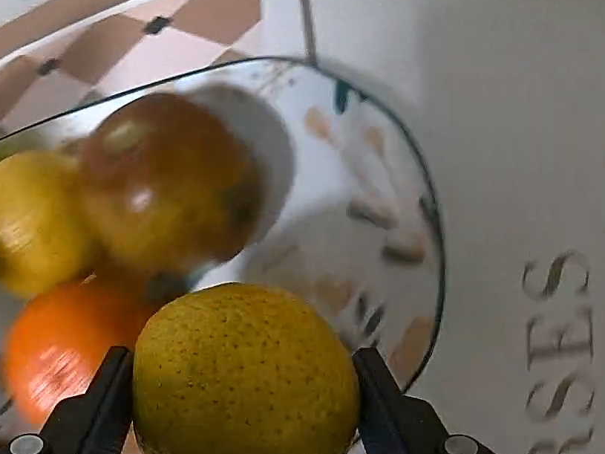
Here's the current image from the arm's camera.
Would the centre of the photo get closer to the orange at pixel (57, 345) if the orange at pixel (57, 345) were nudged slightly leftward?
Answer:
No.
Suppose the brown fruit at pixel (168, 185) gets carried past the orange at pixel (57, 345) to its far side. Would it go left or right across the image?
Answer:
Left.
